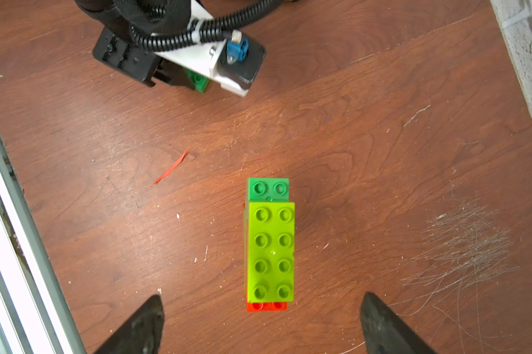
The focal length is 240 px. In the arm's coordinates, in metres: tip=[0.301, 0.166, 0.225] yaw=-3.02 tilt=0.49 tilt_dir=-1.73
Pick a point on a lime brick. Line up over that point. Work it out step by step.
Lime brick: pixel (269, 262)
Where the gripper would land: (251, 256)
Offset right in the picture ≈ 0.013 m
Offset up in the picture ≈ -0.005 m
Picture right, in the arm's axes = (cos(yaw), sin(yaw)) = (cos(-3.02), sin(-3.02)) = (-0.993, -0.121)
Picture up, in the arm's axes = (-sin(yaw), cos(yaw)) = (0.121, -0.993)
Move = offset right × picture right + offset up × picture up = 0.013 × (-0.993, -0.121) + (-0.005) × (0.121, -0.993) = (-0.014, 0.003) m
Goal = tip + move = (0.301, 0.166) + (-0.014, 0.003) = (0.287, 0.169) m
Length of the move = √((-0.014)² + 0.003²) = 0.014 m
Lined up already (within 0.02 m)? 0.014 < 0.02, so yes
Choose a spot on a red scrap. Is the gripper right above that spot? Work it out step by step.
Red scrap: pixel (178, 162)
Where the gripper would land: (251, 256)
Offset right in the picture ≈ -0.079 m
Offset up in the picture ≈ 0.066 m
Picture right, in the arm's axes = (cos(yaw), sin(yaw)) = (cos(-3.02), sin(-3.02)) = (-0.993, -0.121)
Picture up, in the arm's axes = (-sin(yaw), cos(yaw)) = (0.121, -0.993)
Move = offset right × picture right + offset up × picture up = -0.079 × (-0.993, -0.121) + 0.066 × (0.121, -0.993) = (0.086, -0.056) m
Goal = tip + move = (0.301, 0.166) + (0.086, -0.056) = (0.387, 0.110) m
Length of the move = √(0.086² + (-0.056)²) = 0.103 m
Lined up (within 0.02 m)? 0.103 ≥ 0.02, so no
